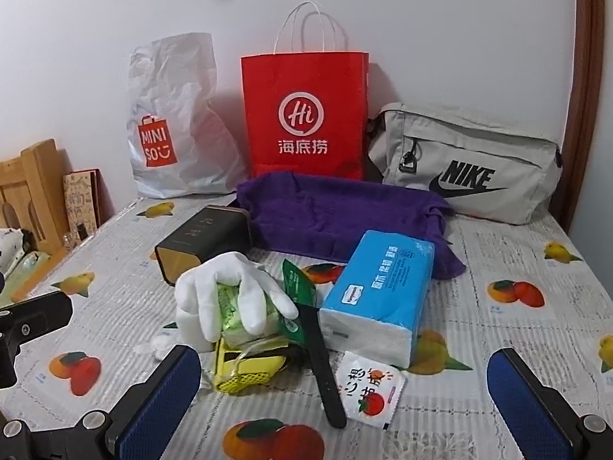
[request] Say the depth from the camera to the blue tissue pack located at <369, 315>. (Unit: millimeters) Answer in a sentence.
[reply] The camera sees the blue tissue pack located at <369, 315> at a depth of 296 mm.
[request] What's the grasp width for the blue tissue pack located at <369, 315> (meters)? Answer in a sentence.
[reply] Measured across, the blue tissue pack located at <369, 315> comes to 0.087 m.
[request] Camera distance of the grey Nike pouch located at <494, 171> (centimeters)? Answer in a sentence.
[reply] From the lens, the grey Nike pouch located at <494, 171> is about 54.5 cm away.
